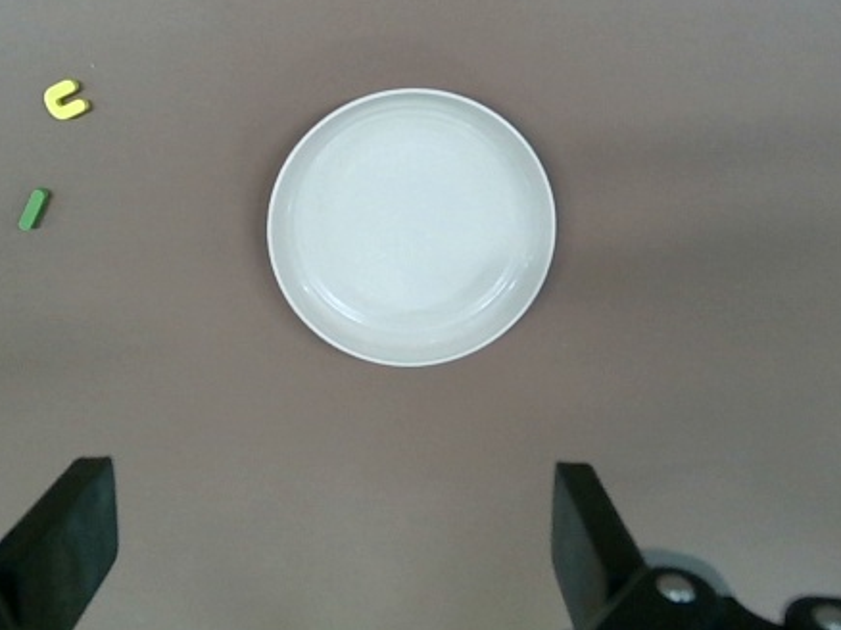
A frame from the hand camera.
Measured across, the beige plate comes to 0.198 m.
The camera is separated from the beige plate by 0.529 m.
